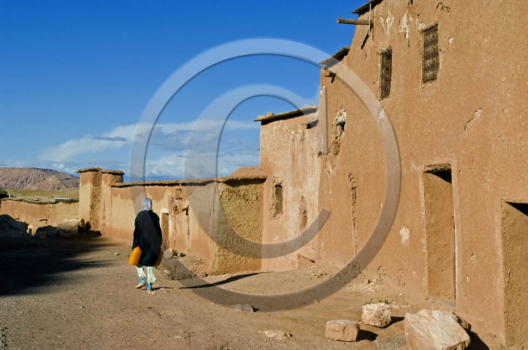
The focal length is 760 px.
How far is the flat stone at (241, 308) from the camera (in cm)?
1065.0
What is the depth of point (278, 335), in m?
8.516
